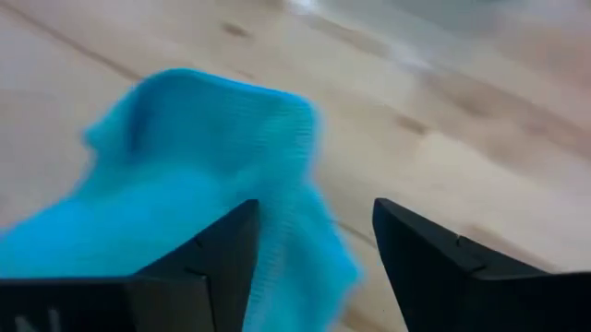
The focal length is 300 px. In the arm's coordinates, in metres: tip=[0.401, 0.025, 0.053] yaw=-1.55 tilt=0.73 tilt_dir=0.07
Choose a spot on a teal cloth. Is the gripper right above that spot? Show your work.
Teal cloth: pixel (186, 157)
Going straight down, the gripper lands at: (318, 236)
Gap right in the image ≈ -0.064 m
Gap up in the image ≈ 0.033 m
Image right, in the arm's axes = (cos(yaw), sin(yaw)) = (cos(-1.55), sin(-1.55)) = (0.021, -1.000)
Image up, in the arm's axes = (-sin(yaw), cos(yaw)) = (1.000, 0.021)
Move = gap right · image right + gap up · image up = -0.064 · (0.021, -1.000) + 0.033 · (1.000, 0.021) = (0.032, 0.065) m
Goal = tip + move = (0.401, 0.025) + (0.032, 0.065) = (0.433, 0.090) m
Distance to move = √(0.032² + 0.065²) = 0.072 m
Lined up (within 0.02 m)? 0.072 ≥ 0.02, so no
